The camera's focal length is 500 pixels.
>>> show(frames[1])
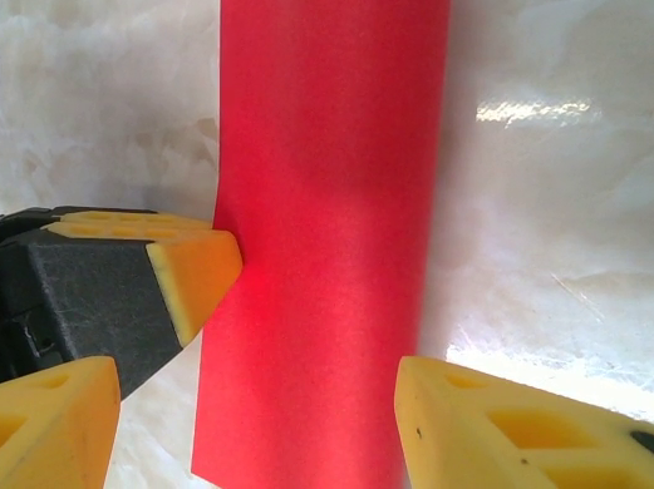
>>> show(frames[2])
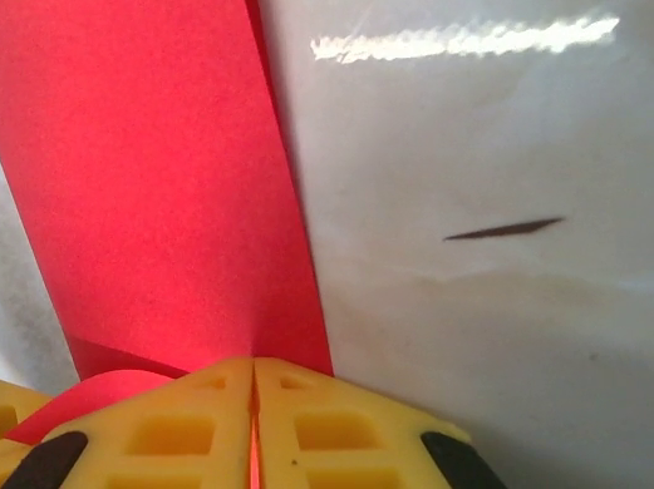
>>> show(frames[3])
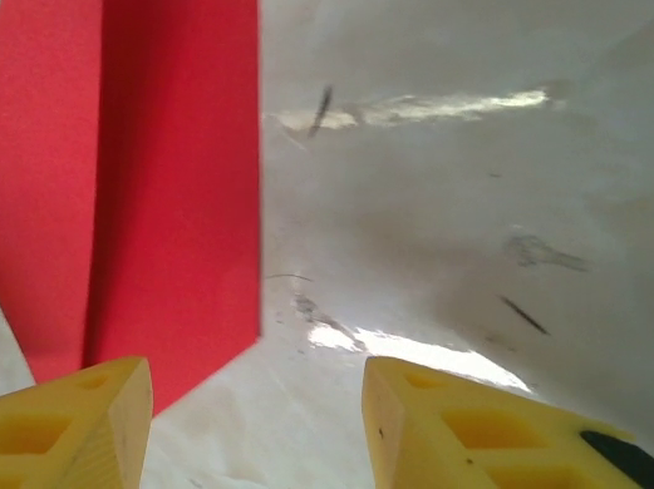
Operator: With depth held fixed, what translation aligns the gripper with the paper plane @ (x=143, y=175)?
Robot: Left: 3.4cm, then up: 1.2cm.
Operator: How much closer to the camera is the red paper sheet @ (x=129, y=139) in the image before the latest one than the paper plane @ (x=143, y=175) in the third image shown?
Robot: 5.5cm.
